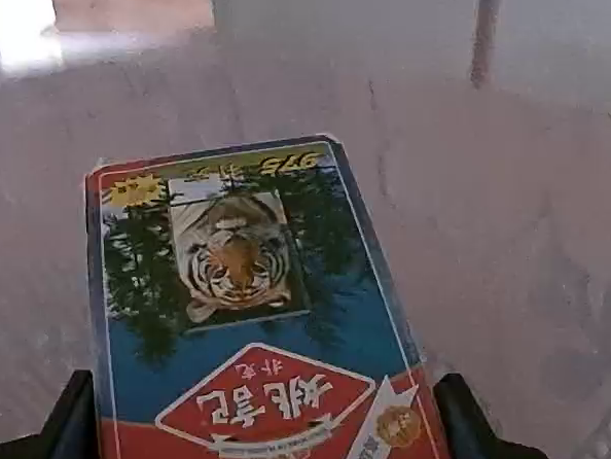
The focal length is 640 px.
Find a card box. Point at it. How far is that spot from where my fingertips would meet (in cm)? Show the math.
Where the fingertips would meet: at (280, 409), depth ≈ 12.9 cm
Card box: at (255, 348), depth ≈ 10.8 cm
Forward = object depth - fingertip depth = 10.8 - 12.9 = -2.1 cm
Right of the fingertips ≈ -0.4 cm
Down from the fingertips ≈ -1.7 cm
Total distance = √(forward² + right² + down²) = √((-2.1)² + (-0.4)² + (-1.7)²) = 2.7 cm
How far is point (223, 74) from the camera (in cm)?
28.6
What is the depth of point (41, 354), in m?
0.179
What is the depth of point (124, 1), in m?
2.358
